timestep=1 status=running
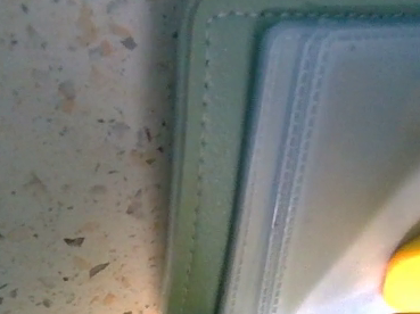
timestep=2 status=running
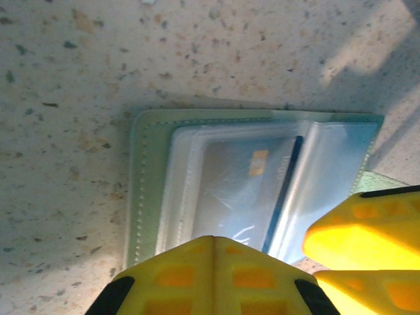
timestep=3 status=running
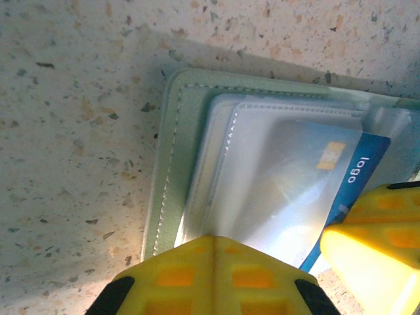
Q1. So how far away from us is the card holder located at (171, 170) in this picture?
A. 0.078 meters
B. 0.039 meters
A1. A.

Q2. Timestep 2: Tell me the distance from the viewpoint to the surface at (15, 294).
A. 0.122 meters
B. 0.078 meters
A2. B.

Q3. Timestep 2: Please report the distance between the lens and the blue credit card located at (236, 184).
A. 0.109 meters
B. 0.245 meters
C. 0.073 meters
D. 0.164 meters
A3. A.

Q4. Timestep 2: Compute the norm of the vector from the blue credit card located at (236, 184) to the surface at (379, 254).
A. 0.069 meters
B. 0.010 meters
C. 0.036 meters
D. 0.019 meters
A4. A.

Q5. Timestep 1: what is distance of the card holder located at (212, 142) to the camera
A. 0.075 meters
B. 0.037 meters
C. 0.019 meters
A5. A.

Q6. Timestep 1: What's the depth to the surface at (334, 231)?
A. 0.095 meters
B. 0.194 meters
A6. A.

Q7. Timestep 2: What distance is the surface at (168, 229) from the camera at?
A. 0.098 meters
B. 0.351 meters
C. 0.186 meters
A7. A.

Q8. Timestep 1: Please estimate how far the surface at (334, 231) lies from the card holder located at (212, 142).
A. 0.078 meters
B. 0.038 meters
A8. B.

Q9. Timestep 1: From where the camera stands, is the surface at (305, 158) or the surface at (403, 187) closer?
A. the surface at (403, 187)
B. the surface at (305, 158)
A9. B.

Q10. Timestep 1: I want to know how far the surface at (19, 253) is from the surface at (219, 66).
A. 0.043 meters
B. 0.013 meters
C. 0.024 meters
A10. A.

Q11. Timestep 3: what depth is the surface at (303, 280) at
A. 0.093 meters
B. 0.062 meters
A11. B.

